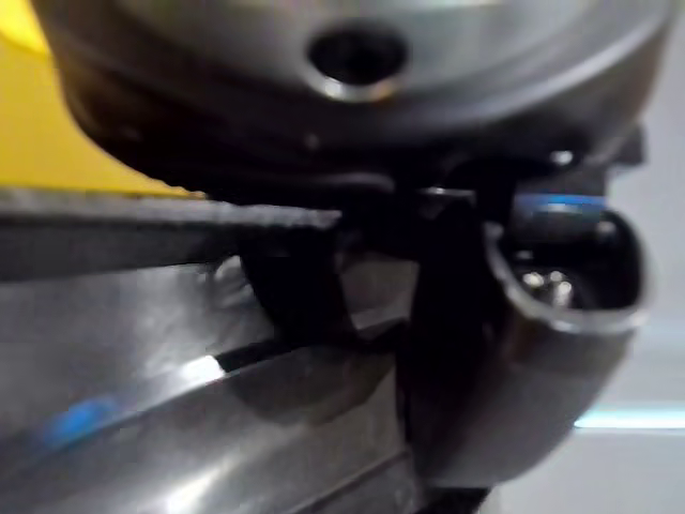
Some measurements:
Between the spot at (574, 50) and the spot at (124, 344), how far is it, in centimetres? 9.5
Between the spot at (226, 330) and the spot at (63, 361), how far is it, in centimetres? 3.1
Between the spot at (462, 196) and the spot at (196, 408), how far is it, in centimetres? 7.7
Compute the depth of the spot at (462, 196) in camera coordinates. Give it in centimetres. 6.2
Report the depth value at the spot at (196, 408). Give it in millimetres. 78
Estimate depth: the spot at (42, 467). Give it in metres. 0.060
